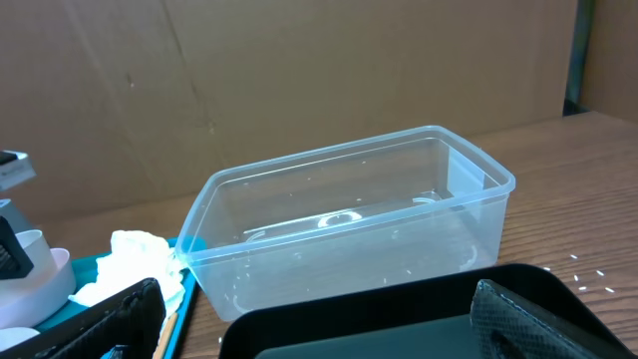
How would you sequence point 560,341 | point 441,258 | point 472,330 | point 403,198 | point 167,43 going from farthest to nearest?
point 167,43, point 403,198, point 441,258, point 472,330, point 560,341

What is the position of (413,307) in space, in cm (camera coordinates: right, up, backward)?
(8.3, -11.1, -27.7)

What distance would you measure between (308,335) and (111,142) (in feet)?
1.717

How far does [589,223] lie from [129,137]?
0.698 meters

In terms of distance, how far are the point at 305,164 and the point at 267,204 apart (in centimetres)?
8.1

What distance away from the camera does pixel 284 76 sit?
1.831ft

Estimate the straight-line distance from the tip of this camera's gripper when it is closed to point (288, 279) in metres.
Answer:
0.220

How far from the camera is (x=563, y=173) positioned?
448 mm

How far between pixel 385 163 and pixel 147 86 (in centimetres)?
42.3

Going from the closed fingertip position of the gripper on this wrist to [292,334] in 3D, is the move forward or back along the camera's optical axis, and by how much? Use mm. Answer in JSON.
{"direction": "forward", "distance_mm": 191}

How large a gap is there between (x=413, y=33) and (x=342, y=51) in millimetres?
122

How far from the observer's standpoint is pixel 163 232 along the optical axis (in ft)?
1.731

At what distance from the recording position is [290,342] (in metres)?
0.288

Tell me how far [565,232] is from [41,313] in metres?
0.594

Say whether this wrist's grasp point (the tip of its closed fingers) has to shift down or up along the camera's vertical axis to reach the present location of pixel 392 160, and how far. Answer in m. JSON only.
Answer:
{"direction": "up", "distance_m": 0.060}

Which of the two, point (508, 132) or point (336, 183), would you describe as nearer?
point (336, 183)

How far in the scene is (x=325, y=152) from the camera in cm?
43.5

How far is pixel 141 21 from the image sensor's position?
0.507m

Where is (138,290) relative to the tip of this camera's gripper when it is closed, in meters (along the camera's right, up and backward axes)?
(-0.046, 0.006, 0.012)

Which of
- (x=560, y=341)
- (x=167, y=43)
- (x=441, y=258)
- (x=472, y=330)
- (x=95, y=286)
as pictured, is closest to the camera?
(x=560, y=341)

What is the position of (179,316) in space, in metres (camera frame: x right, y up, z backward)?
(-0.143, -0.145, -0.337)

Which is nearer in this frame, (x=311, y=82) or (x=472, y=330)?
(x=472, y=330)

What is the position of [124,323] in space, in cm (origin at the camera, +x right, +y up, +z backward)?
(-4.6, -3.5, -7.6)

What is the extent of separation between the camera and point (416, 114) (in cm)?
60.2

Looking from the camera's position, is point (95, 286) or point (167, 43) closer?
point (95, 286)

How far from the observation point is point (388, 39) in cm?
54.1

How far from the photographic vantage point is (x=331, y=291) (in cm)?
31.7
